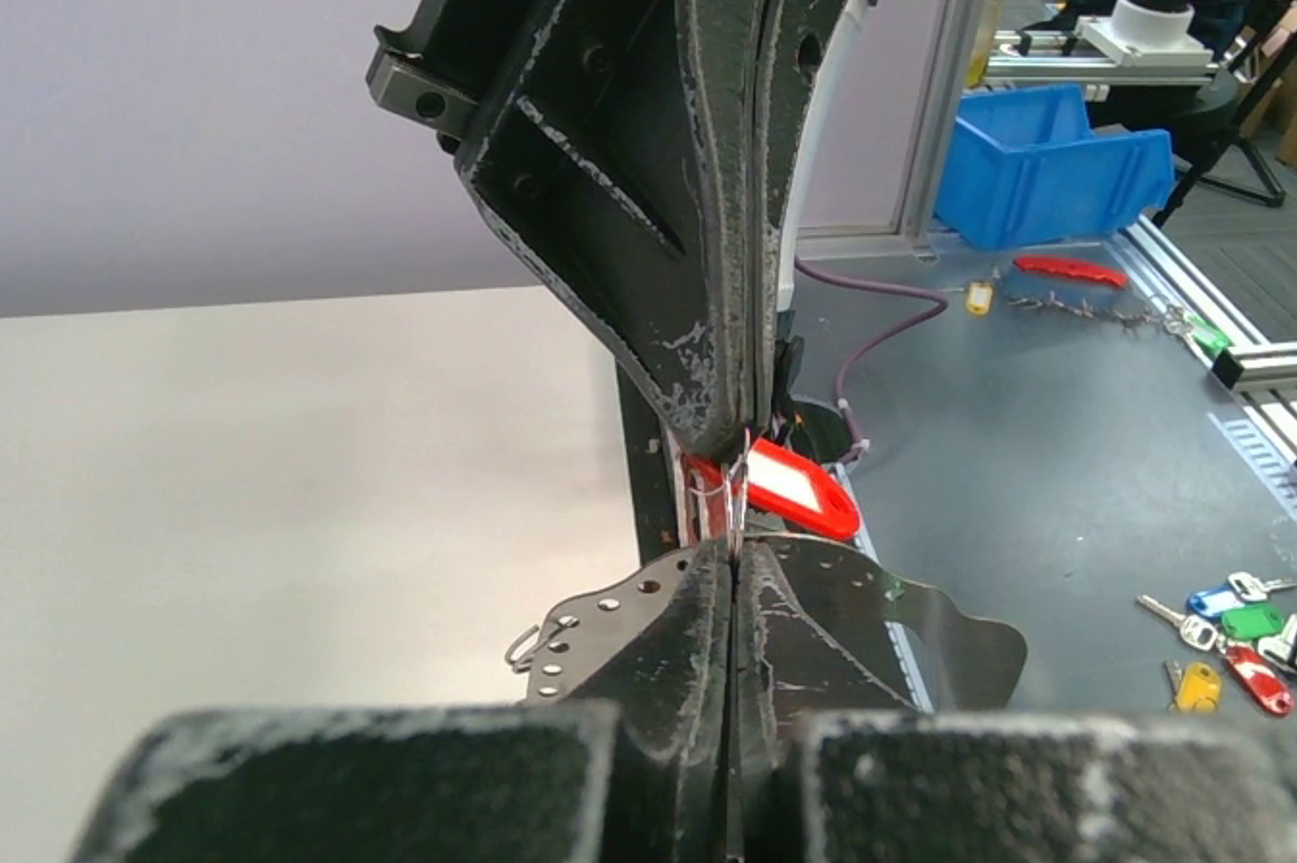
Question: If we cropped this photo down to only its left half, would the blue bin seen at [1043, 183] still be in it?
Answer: No.

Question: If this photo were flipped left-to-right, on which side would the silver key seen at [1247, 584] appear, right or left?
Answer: Left.

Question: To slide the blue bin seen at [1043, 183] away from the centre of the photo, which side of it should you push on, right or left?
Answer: Left.

